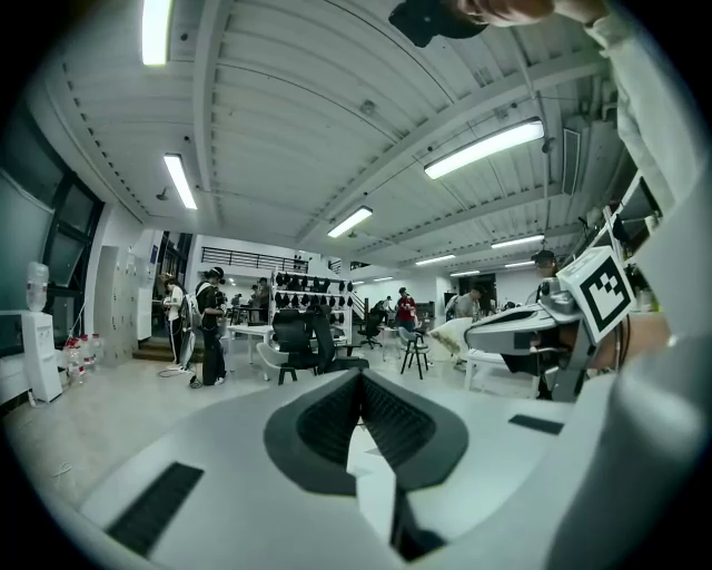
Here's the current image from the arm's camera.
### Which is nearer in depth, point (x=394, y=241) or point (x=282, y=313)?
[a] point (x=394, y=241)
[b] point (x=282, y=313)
[b]

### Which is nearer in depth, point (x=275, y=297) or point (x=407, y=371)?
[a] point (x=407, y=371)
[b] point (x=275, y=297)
[a]

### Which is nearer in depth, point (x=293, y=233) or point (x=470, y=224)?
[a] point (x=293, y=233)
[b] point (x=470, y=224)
[b]

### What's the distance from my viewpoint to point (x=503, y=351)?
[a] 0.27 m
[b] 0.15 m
[b]

